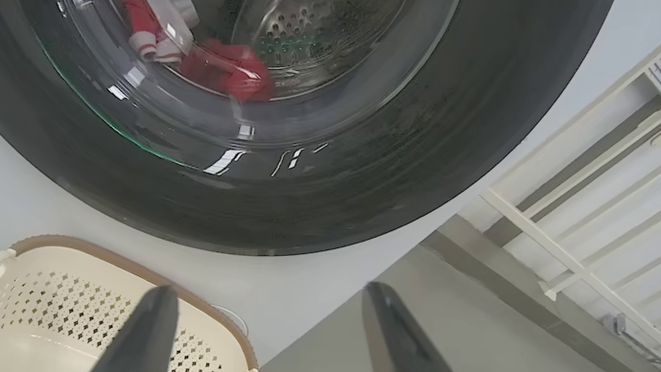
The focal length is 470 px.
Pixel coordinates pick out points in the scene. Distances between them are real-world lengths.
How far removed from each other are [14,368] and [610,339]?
72.50 inches

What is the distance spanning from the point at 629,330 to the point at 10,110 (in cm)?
200.4

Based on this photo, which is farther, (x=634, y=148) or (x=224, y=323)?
(x=634, y=148)

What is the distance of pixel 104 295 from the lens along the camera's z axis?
1.609 ft

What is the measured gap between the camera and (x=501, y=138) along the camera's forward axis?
0.380 meters

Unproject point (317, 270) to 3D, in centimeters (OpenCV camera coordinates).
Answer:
(-1.5, 9.6, 51.6)

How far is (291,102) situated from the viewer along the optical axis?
17.88 inches

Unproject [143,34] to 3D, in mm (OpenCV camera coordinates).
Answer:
(-171, -139, 419)

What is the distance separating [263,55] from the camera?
1.529 ft

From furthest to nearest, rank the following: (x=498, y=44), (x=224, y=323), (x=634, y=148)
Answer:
(x=634, y=148) → (x=224, y=323) → (x=498, y=44)

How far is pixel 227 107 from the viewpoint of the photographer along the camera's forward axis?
44.3 cm

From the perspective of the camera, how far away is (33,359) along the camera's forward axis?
1.525 ft

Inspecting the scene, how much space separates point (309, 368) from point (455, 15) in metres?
0.596

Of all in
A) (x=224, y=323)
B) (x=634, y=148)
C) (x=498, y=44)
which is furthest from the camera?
(x=634, y=148)

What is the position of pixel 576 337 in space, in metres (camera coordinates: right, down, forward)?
(0.794, 0.496, 1.585)

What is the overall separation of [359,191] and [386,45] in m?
0.124

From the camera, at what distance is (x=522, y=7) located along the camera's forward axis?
0.341 m

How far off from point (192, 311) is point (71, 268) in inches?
5.50

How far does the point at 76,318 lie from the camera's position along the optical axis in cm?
49.7

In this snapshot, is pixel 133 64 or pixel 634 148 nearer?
pixel 133 64

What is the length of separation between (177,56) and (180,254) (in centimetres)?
20.6

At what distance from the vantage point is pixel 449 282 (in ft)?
4.594

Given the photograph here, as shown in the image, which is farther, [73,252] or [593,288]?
[593,288]
